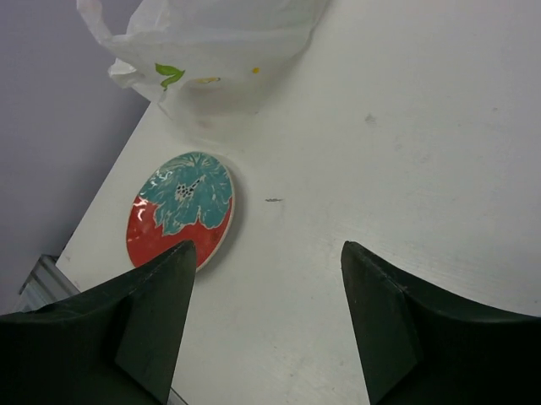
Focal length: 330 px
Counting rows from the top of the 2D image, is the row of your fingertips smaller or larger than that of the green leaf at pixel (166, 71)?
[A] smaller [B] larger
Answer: B
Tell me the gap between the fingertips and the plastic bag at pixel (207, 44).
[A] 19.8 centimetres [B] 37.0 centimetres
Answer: B
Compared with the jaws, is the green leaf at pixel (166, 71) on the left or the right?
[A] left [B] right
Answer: A
